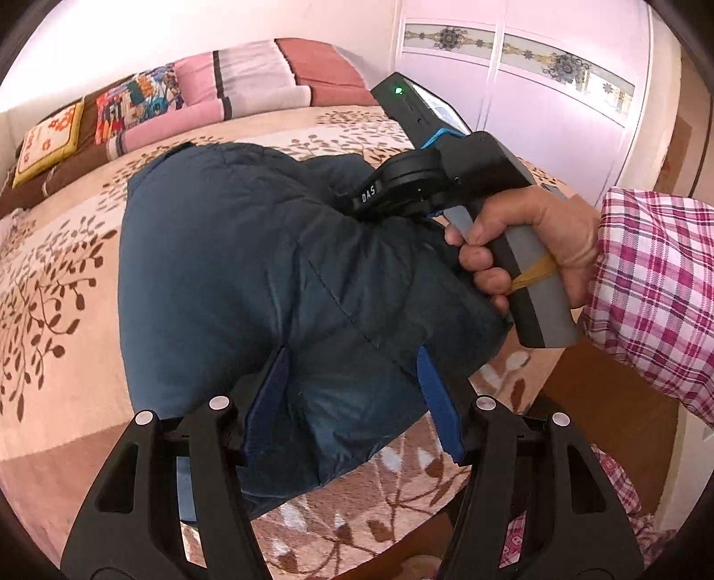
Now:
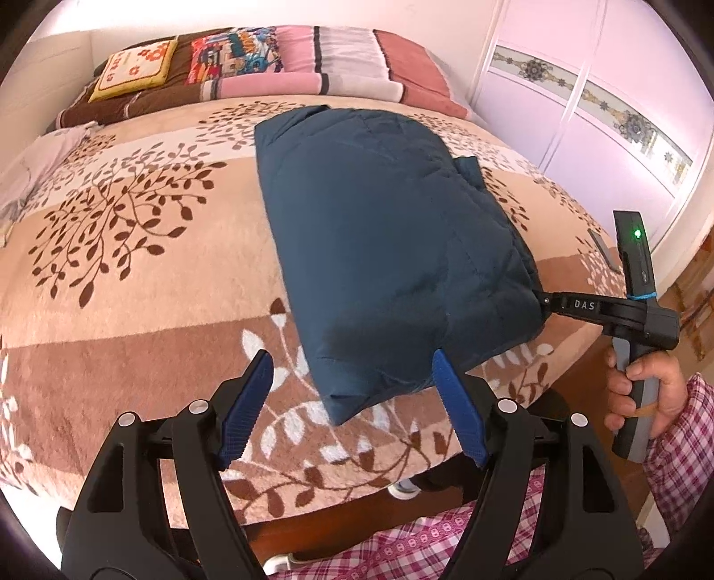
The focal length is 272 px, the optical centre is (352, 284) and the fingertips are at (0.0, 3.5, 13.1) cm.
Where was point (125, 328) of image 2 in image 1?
[50, 440]
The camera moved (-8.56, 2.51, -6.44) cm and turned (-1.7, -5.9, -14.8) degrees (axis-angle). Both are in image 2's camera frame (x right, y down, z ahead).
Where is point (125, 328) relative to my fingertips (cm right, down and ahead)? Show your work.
Match in image 1: (50, 440)
Lens distortion: too large to triangulate
Depth ~ 18.8 cm
Right of the camera ~ -21.5 cm
Down from the camera ~ 4.2 cm
From the fingertips = (right, down, depth) - fingertips = (-21.5, 4.2, 18.8) - (0.0, 3.5, 13.1) = (-21.5, 0.7, 5.7) cm
If I closed now, would that point be between the fingertips? no
